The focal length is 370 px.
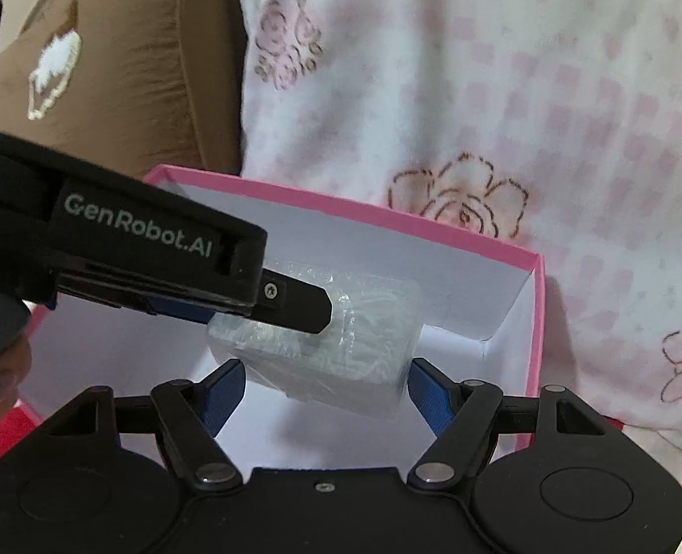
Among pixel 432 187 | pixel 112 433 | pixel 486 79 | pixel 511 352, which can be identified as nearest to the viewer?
pixel 112 433

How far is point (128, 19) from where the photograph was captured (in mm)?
224

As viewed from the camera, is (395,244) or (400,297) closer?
(400,297)

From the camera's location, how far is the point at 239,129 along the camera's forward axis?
0.32 meters

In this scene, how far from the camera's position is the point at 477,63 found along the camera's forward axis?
7.18 inches

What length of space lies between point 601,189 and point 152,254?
0.23 m

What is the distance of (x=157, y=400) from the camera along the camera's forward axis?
3.19 inches

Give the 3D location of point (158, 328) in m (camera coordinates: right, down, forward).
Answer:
(-0.160, 0.045, 0.295)

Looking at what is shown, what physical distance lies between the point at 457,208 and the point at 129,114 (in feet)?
0.91

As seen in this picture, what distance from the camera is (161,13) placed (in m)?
0.23

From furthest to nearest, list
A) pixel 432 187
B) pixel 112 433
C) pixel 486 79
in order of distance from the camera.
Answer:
pixel 432 187 → pixel 486 79 → pixel 112 433

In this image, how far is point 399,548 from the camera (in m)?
0.04

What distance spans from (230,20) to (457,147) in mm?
233

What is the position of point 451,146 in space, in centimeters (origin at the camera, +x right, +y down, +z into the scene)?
(7.0, -8.2, 21.7)

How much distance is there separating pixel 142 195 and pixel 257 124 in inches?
9.43

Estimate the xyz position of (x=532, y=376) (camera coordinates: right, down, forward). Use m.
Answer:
(0.094, 0.048, 0.159)

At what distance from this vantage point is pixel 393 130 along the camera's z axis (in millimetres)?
222

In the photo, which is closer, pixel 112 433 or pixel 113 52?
pixel 112 433

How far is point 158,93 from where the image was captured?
0.840 ft

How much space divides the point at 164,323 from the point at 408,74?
0.28m

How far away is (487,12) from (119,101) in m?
0.29

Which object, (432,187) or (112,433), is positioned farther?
(432,187)

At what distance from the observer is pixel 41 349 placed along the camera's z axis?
0.598 feet
